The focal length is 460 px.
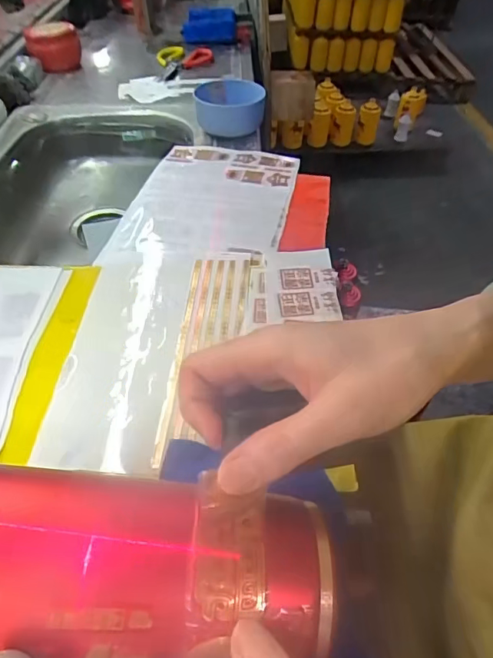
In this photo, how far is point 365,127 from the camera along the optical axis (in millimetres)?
2287

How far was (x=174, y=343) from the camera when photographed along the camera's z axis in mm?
415

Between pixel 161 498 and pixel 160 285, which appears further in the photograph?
pixel 160 285

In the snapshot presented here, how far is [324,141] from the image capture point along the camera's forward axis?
2.284 metres

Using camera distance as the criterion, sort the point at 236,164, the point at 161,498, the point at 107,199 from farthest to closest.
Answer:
the point at 107,199
the point at 236,164
the point at 161,498

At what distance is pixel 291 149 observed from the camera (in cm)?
233.5

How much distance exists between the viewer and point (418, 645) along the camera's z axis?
0.346m

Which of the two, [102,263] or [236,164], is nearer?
[102,263]

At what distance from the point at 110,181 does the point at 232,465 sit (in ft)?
2.157

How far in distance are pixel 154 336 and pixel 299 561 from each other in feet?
0.841

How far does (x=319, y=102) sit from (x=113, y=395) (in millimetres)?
2156

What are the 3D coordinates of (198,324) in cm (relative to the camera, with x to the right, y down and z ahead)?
(-4.5, -0.4, 43.5)

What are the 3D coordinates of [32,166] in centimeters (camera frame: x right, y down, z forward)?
(-34.7, -26.4, 74.8)

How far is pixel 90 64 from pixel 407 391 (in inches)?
49.44

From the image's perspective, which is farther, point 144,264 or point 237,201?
point 237,201

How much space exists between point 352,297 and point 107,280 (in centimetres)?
78.7

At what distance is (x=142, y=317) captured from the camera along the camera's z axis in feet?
1.441

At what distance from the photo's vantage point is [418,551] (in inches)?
14.92

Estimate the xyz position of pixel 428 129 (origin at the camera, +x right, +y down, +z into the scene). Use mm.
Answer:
(955, -1047, 2422)

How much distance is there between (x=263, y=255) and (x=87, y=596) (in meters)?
0.382

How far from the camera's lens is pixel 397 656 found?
0.343 meters

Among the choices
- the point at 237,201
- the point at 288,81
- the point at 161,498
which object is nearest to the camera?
the point at 161,498

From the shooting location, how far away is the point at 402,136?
2380 millimetres
